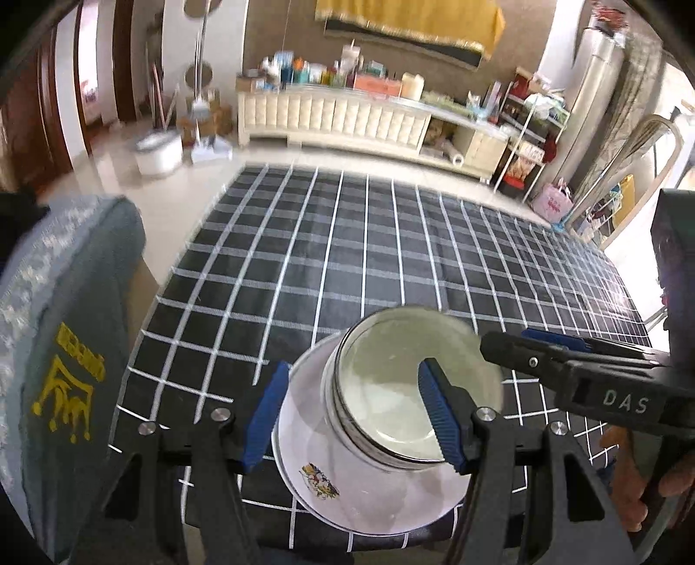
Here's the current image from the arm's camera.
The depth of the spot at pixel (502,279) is 36.4cm.
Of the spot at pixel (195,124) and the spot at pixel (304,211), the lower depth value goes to the spot at pixel (304,211).
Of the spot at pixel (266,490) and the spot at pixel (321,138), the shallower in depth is the spot at pixel (266,490).
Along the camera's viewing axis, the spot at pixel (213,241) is 30.9cm out.
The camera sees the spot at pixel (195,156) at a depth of 113.5cm.
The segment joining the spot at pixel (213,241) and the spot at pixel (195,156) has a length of 125.8cm.
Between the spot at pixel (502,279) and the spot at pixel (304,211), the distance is 31.7cm.
